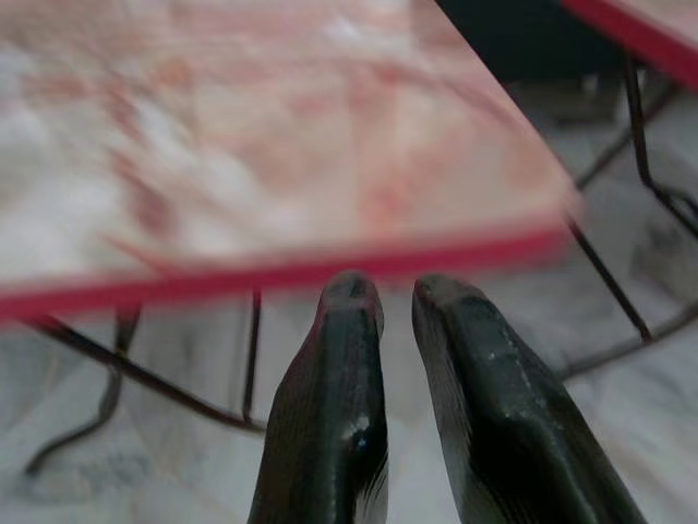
Can you tell how far the spot at (80, 463) is from the camera? Answer: About 82.1 cm.
Could you estimate how far the black metal legs at (253, 366) is from the camera? Answer: The black metal legs at (253, 366) sits about 83.3 cm away.
How far from the camera would you say the spot at (151, 252) is? Answer: Approximately 15.1 cm.
the depth at the spot at (158, 477)? Answer: About 79.5 cm.
Depth to the spot at (488, 313), please. Answer: Looks like 7.2 cm.
What distance is there between the spot at (158, 477) and the black metal legs at (253, 366)? Answer: roughly 25.7 cm
